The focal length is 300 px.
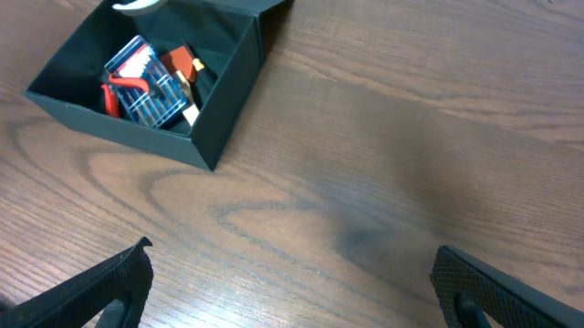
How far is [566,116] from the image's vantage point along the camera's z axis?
38.1 cm

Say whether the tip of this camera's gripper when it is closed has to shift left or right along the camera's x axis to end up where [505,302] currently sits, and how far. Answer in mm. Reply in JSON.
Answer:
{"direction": "right", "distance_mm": 48}

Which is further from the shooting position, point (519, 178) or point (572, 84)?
point (572, 84)

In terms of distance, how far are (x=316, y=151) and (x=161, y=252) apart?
206mm

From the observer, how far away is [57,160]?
1.179 ft

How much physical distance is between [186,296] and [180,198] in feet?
0.35

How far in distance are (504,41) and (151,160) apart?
0.53m

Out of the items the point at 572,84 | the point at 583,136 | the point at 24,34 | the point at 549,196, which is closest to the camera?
the point at 549,196

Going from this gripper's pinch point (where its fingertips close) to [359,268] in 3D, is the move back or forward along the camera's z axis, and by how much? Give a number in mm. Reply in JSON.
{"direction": "forward", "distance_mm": 207}

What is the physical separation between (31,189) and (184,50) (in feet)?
0.84

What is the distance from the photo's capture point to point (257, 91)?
0.40m

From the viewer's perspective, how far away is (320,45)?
1.447 feet

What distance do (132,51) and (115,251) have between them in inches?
10.47

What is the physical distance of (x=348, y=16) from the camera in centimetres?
46.8

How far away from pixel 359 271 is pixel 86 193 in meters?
0.32

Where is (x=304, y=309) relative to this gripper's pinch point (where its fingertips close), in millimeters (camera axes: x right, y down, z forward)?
(15, 108, 192)

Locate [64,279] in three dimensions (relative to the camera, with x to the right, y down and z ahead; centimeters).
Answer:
(-23.0, 12.0, 30.0)

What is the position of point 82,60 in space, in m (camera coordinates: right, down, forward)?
(-0.255, -0.126, 0.362)

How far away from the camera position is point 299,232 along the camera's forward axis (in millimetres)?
319

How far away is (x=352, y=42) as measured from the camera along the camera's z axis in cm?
44.3

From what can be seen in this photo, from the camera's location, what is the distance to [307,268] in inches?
11.92

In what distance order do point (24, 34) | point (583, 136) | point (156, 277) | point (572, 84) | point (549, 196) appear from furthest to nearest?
point (24, 34)
point (572, 84)
point (583, 136)
point (549, 196)
point (156, 277)

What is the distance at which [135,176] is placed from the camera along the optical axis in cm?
34.9

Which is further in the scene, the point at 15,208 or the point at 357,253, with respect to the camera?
the point at 15,208

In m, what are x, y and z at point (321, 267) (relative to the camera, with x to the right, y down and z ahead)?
(0.033, 0.108, 0.303)

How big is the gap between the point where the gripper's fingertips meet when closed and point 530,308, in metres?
0.06

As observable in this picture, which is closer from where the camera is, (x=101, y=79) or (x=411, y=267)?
(x=411, y=267)
